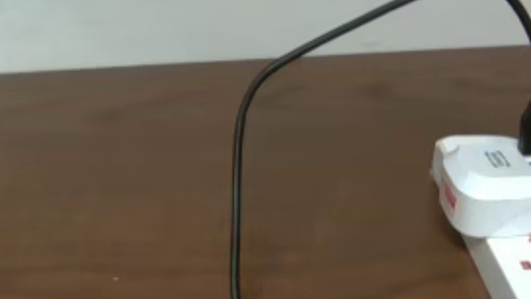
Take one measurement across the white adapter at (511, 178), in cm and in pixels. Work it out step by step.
Real span ≈ 5.3 cm
Opposite edges: (509, 137), (514, 235)
Apparent span = √((514 - 509)² + (235 - 137)²) = 98 px
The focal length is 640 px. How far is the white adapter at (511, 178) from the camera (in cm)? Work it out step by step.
Distance from the camera = focal length × real span / apparent span = 640 × 5.3 / 98 = 34.6 cm
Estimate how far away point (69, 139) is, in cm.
50.4
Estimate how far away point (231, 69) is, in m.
0.59
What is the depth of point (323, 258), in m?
0.36
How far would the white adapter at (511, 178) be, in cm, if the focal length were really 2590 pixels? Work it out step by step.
Distance from the camera = focal length × real span / apparent span = 2590 × 5.3 / 98 = 140.1 cm
